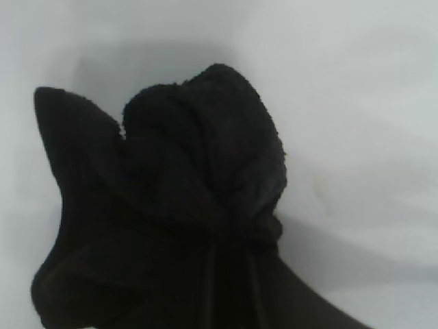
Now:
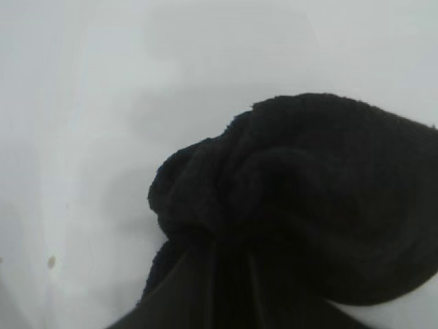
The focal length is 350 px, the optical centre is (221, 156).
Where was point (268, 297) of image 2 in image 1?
on the gripper
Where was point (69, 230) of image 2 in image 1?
out of view
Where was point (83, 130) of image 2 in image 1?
out of view
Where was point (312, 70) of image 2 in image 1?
out of view
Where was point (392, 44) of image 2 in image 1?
out of view
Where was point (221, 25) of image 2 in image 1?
out of view
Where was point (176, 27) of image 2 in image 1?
out of view
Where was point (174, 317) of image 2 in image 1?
on the gripper
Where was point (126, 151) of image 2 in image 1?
out of view
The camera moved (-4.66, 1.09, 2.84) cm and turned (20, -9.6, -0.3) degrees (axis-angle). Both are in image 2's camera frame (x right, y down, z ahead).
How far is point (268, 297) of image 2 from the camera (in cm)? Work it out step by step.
Same point in image 1: it moves with the camera, so can't triangulate
Estimated depth ≈ 7.5 cm
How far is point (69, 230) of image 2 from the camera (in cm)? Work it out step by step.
Same point in image 1: out of view, so can't triangulate
Estimated depth ≈ 18.3 cm
